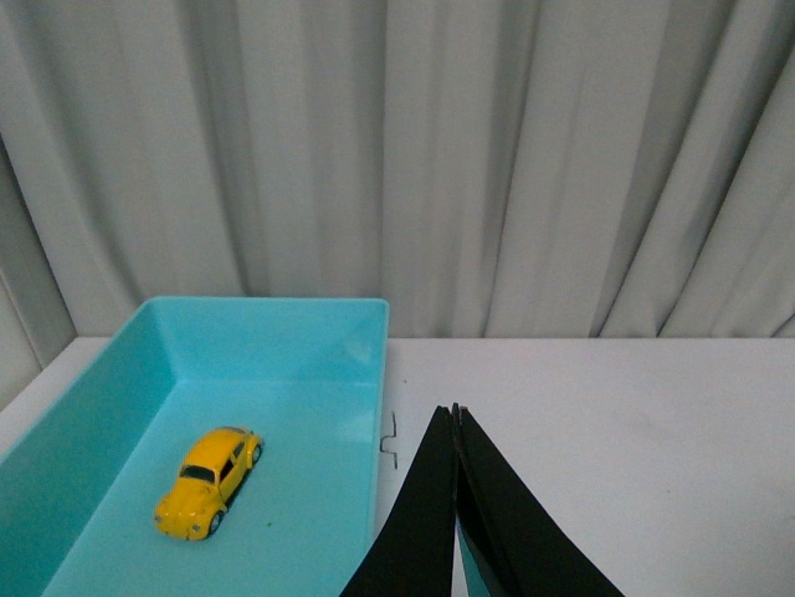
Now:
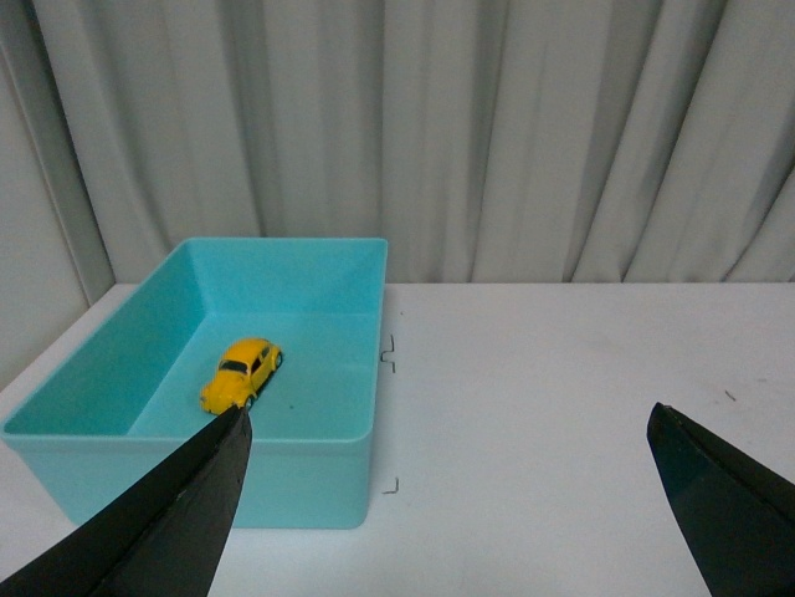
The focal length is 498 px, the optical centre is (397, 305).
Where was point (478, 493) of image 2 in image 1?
hidden
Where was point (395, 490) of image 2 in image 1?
hidden
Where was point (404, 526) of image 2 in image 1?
hidden
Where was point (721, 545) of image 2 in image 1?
on the gripper
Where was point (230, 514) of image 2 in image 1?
on the gripper
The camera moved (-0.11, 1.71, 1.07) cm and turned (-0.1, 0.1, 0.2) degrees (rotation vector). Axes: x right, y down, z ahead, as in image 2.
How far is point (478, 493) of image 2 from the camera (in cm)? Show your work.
In image 1: hidden, so can't triangulate
Estimated depth ≈ 39.4 cm
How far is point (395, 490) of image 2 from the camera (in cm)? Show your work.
In image 1: hidden, so can't triangulate
Estimated depth ≈ 39.5 cm
